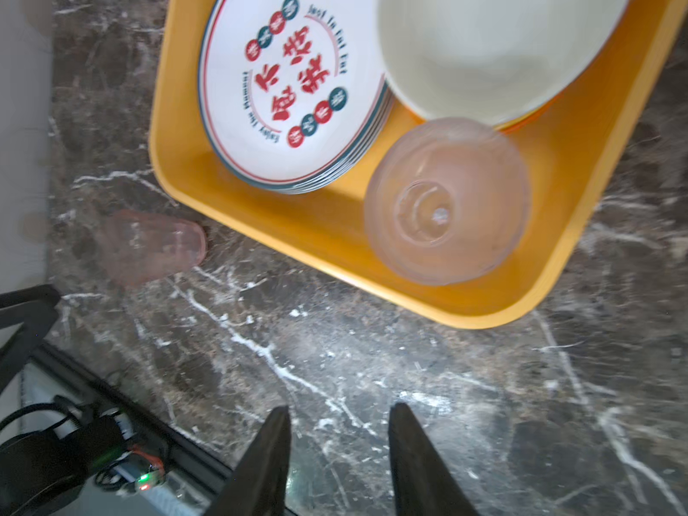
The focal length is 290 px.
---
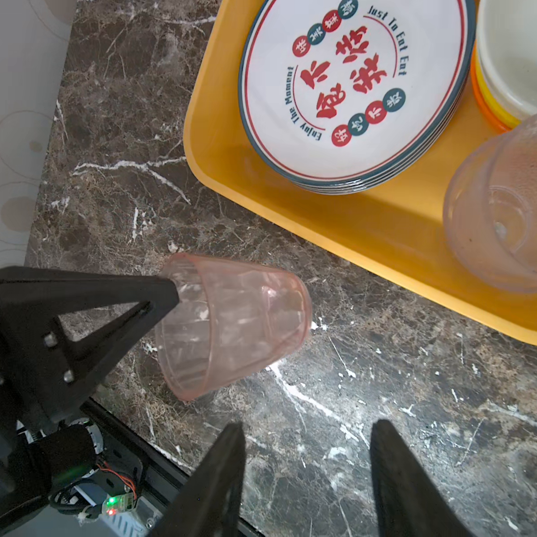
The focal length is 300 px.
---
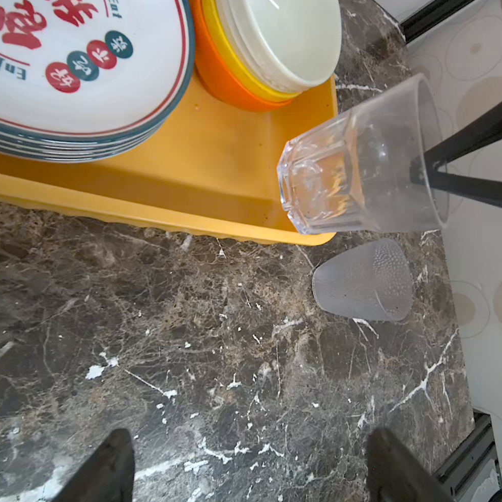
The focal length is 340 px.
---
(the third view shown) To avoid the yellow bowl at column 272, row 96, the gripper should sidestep left.
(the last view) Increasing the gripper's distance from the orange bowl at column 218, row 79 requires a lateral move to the right.
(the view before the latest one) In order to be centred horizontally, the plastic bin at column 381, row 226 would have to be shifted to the left.
